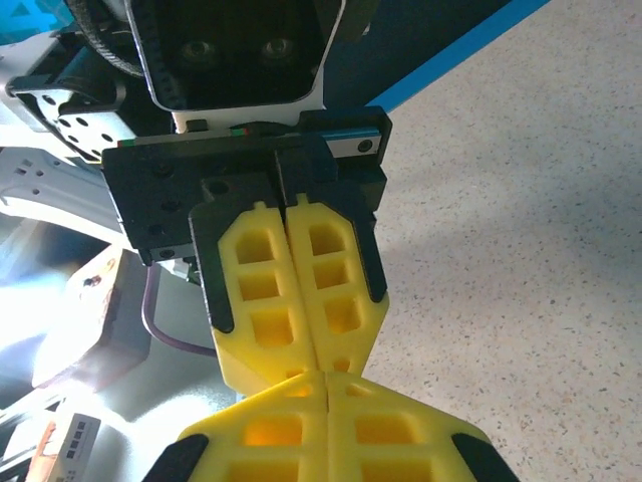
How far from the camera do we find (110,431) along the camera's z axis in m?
0.596

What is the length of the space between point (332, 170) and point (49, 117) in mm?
181

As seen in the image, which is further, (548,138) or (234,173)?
(548,138)

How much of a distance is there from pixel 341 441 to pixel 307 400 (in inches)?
0.59

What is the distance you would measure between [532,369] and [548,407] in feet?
0.096

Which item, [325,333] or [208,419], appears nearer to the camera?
[208,419]

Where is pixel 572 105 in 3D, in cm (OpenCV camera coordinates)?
(26.2, -14.6, 40.8)

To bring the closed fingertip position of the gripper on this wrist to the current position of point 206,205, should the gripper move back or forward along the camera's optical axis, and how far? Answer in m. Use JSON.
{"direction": "forward", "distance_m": 0.023}

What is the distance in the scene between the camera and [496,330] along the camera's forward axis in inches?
13.14

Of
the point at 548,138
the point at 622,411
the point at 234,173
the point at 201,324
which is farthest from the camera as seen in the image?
the point at 201,324

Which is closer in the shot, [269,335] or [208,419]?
[208,419]

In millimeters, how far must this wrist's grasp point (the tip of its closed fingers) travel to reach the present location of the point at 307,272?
34

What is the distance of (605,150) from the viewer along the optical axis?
1.185 feet

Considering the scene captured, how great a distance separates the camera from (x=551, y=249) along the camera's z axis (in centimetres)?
34.2

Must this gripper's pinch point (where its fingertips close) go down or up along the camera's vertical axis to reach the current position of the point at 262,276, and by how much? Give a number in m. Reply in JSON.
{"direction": "up", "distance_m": 0.026}

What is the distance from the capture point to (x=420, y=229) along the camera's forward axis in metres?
0.442

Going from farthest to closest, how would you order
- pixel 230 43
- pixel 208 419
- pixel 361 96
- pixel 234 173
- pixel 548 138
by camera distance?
pixel 361 96 > pixel 548 138 > pixel 234 173 > pixel 230 43 > pixel 208 419

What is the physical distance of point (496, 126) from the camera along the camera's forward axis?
1.496 feet

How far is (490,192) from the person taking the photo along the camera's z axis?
0.413m

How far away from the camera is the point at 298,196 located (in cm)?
12.1

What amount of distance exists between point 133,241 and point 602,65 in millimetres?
493

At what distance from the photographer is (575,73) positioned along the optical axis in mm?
428

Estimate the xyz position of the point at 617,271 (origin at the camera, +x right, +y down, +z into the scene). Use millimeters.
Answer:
(230, 21, 302)

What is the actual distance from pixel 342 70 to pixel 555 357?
516 mm

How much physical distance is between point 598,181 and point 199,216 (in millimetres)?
373

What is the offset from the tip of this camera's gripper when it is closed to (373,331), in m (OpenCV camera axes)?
(0.013, -0.010, 0.019)

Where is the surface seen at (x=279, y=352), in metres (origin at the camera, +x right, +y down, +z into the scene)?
(-0.011, 0.028, 0.103)
